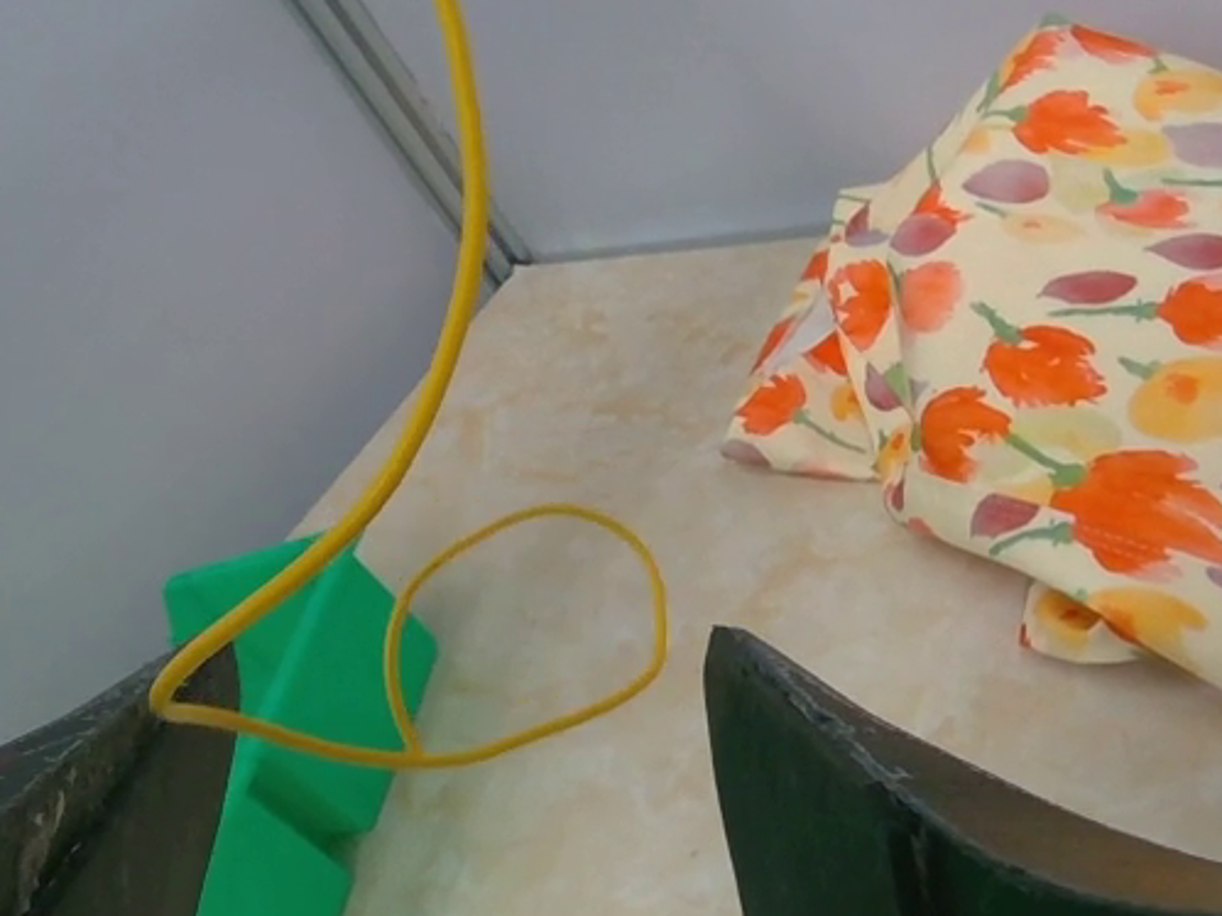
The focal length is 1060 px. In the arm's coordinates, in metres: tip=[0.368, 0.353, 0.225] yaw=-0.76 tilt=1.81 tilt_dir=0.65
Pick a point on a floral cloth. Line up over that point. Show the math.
Floral cloth: at (1152, 336)
Spot straight below the gripper: below the image
Offset right in the image ≈ 0.151 m
Offset up in the image ≈ 0.164 m
Image right, in the arm's axes = (cos(yaw), sin(yaw)) = (cos(-0.76), sin(-0.76)) = (0.725, -0.689)
Image up, in the arm's axes = (-sin(yaw), cos(yaw)) = (0.689, 0.725)
Move = offset right × image right + offset up × image up = 0.151 × (0.725, -0.689) + 0.164 × (0.689, 0.725) = (0.222, 0.015) m
New position = tip + move = (0.368, 0.353) + (0.222, 0.015) = (0.590, 0.368) m
Distance to move = √(0.222² + 0.015²) = 0.223 m
Lined up already (within 0.02 m)? 0.223 ≥ 0.02, so no
